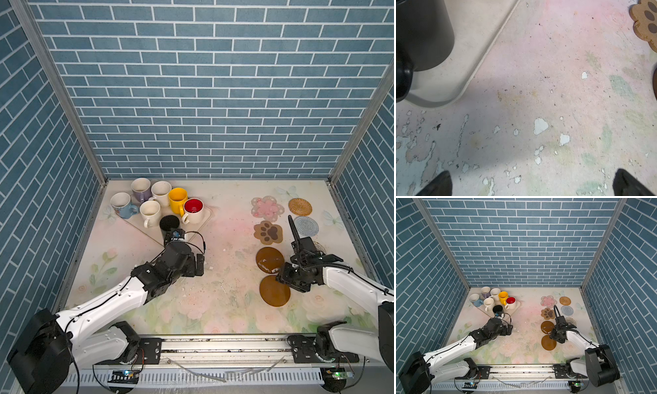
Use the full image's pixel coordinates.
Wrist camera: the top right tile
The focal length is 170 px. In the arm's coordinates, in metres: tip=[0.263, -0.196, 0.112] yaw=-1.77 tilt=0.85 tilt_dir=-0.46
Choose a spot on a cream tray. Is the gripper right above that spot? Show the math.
Cream tray: at (481, 27)
Where the gripper would land: (507, 156)
Offset right in the picture ≈ -0.044 m
Offset up in the picture ≈ 0.152 m
Picture right, in the arm's axes = (cos(yaw), sin(yaw)) = (cos(-1.77), sin(-1.77)) = (-0.198, -0.980)
Picture up, in the arm's axes = (-sin(yaw), cos(yaw)) = (0.980, -0.198)
Move = offset right · picture right + offset up · picture up = -0.044 · (-0.198, -0.980) + 0.152 · (0.980, -0.198) = (0.158, 0.013) m
Goal = tip + move = (0.263, -0.196) + (0.158, 0.013) = (0.421, -0.183) m
Distance to move = √(0.158² + 0.013²) = 0.159 m
Lined up (within 0.02 m)? 0.159 ≥ 0.02, so no
